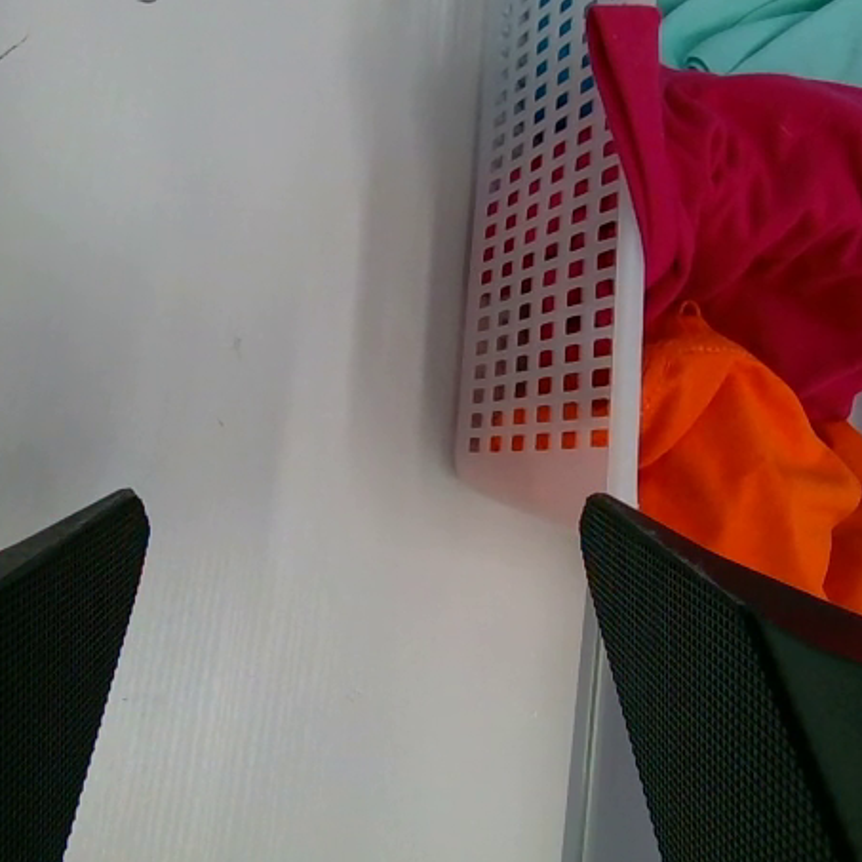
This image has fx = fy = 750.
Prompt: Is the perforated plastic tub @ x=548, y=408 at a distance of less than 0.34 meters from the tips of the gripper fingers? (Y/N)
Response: Y

